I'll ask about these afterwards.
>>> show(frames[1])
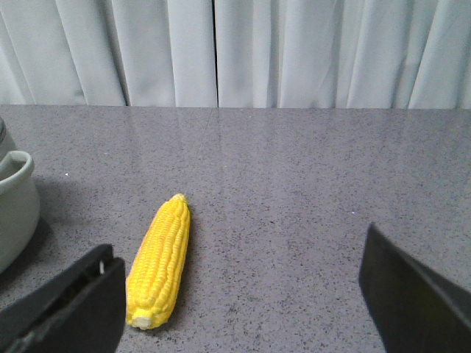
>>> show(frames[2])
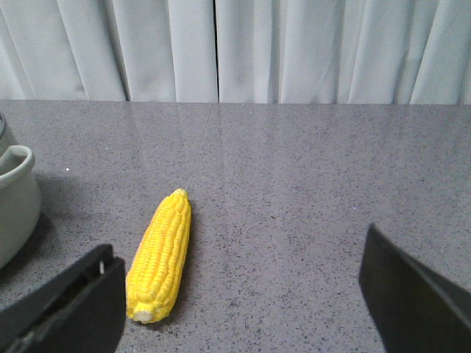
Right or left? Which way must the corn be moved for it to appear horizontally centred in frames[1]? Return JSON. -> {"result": "right"}
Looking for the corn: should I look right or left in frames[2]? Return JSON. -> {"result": "left"}
